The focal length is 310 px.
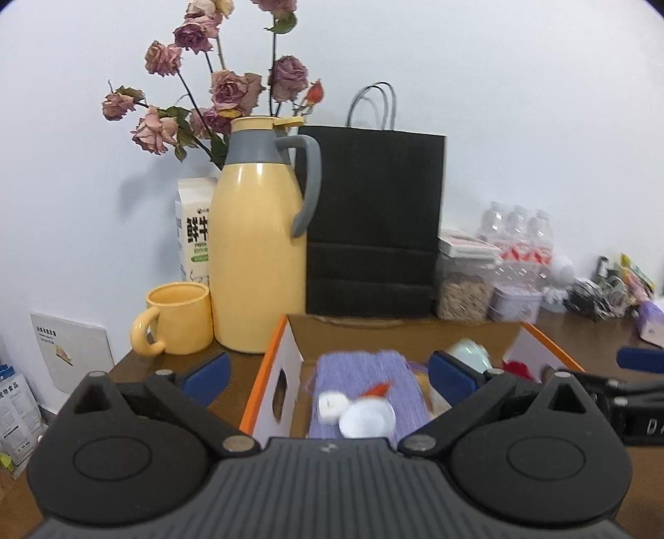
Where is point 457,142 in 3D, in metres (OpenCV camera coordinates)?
(0.262, -0.277, 0.560)

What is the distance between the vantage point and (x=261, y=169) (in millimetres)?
359

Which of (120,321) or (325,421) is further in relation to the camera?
(120,321)

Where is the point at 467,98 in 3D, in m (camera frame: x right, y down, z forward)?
(0.288, -0.376, 0.529)

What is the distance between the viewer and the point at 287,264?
0.391 m

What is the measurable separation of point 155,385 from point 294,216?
316mm

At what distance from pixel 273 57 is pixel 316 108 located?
0.167 metres

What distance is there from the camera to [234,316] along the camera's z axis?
0.391m

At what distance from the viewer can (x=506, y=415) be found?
0.255 feet

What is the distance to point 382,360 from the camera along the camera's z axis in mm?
291

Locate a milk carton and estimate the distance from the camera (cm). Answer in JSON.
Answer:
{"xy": [193, 232], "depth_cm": 44.4}

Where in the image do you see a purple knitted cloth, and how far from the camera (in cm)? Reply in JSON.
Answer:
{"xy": [361, 373], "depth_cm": 27.5}

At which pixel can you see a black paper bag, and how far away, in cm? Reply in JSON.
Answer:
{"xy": [374, 224], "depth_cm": 50.6}

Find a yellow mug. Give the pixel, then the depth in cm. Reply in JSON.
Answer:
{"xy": [176, 317], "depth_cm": 36.5}

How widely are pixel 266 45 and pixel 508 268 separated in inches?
27.22

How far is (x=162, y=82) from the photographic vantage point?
525mm

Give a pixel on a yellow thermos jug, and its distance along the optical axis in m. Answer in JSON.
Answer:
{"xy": [257, 249], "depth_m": 0.369}

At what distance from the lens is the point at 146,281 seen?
2.150ft

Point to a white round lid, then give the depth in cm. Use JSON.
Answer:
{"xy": [367, 419], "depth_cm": 20.7}

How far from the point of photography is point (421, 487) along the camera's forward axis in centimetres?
4.5

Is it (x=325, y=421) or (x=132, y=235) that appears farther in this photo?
(x=132, y=235)

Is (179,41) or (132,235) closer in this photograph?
(179,41)

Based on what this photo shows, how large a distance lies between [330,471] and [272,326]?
35.5 centimetres
